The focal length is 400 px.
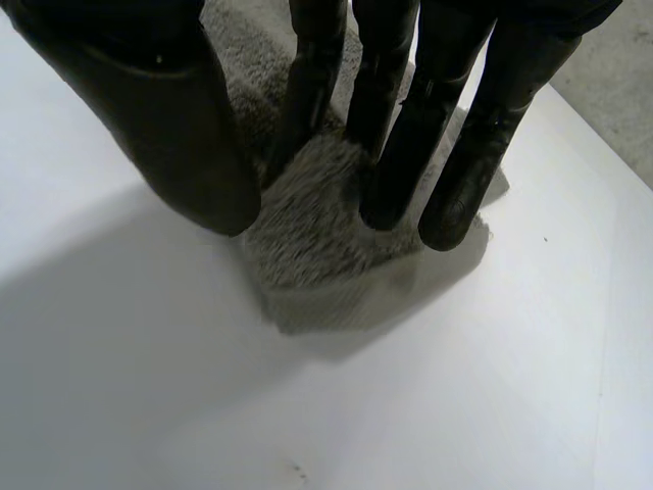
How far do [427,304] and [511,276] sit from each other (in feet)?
0.277

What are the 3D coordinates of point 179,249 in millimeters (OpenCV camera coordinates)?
(-54, 3, 152)

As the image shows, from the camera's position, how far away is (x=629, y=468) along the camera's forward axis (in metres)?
0.220

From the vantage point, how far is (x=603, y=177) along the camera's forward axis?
1.528 feet

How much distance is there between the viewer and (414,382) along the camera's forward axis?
17.0 cm

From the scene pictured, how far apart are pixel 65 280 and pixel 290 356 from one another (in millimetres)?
80

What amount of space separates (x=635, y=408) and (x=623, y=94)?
0.478m

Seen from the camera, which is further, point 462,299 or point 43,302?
point 462,299

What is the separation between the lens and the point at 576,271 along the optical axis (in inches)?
11.72

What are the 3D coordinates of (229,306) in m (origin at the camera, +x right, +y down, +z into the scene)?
(-0.035, 0.024, 0.149)

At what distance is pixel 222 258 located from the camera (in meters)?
0.158

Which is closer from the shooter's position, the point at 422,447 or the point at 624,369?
the point at 422,447

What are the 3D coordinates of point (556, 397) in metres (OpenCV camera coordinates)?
(0.126, 0.084, 0.215)

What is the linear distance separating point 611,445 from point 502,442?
9.3 cm

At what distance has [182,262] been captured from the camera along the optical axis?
0.150 m

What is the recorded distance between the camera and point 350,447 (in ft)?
0.466

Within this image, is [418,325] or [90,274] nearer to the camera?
[90,274]

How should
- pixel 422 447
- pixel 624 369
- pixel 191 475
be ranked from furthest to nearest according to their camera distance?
pixel 624 369 > pixel 422 447 > pixel 191 475

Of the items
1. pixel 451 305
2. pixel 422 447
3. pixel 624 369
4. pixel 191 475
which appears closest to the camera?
pixel 191 475

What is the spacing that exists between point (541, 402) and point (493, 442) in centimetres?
4.9

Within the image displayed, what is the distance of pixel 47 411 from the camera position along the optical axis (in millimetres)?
111

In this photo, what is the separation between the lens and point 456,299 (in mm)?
210
